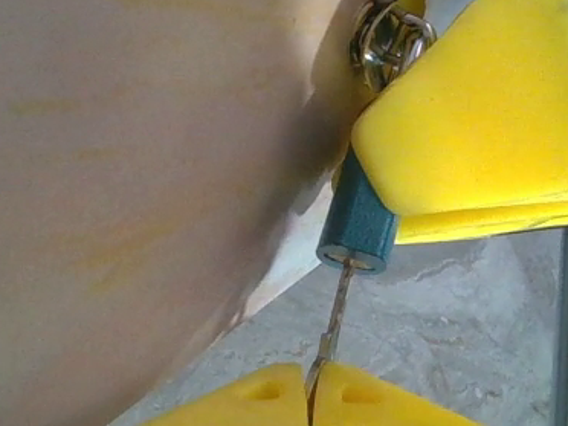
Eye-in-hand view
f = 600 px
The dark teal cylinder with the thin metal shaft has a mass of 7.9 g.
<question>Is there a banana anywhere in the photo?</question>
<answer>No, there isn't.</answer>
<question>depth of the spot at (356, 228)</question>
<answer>8.1 centimetres.</answer>
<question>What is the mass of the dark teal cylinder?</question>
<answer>The dark teal cylinder has a mass of 7.9 g.</answer>
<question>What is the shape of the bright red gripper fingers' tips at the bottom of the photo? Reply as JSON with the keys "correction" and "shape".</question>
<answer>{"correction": "The gripper fingers at the bottom are yellow, not red.", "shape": "tapered"}</answer>
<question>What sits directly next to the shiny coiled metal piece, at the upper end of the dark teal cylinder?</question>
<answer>A yellow gripper-like piece</answer>
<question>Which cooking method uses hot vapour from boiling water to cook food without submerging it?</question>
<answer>Steaming</answer>
